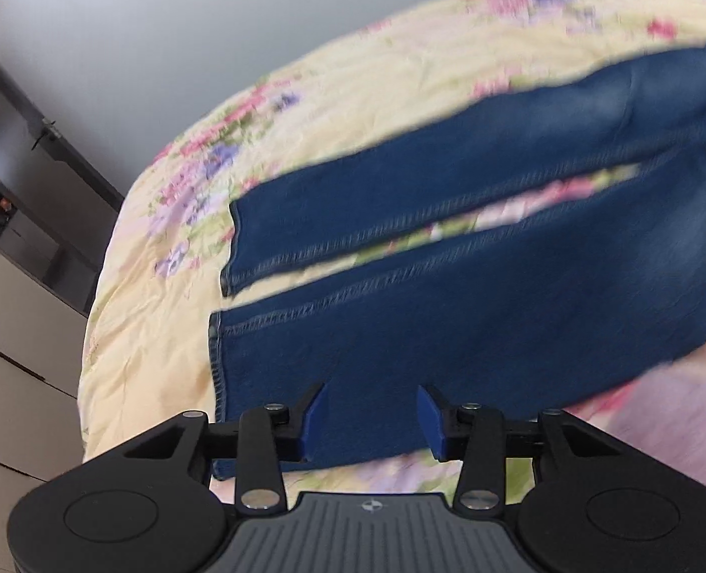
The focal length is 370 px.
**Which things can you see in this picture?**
Jeans, a floral bedspread and a black gripper

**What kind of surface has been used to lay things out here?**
A bed with a floral cover

**How far does the point at (440, 123) lie from the point of view of this shot (inches)? A rough figure will do. Reply in plain English.**
17 inches.

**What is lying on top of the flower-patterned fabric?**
A pair of dark blue jeans

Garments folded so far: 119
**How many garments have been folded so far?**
So far, 119 garments have been folded.

